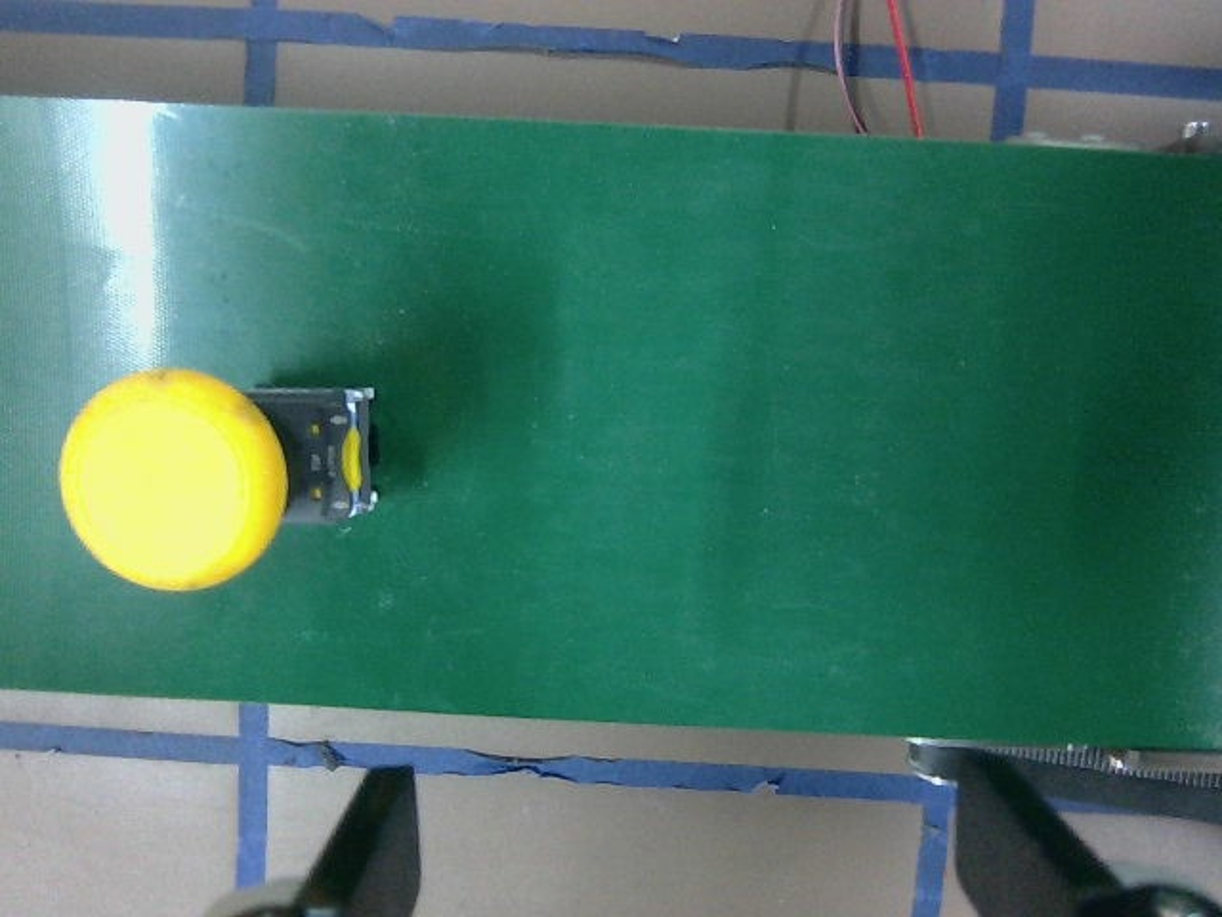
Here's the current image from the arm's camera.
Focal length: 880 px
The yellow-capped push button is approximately 4 cm in width.
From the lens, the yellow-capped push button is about 15 cm away.
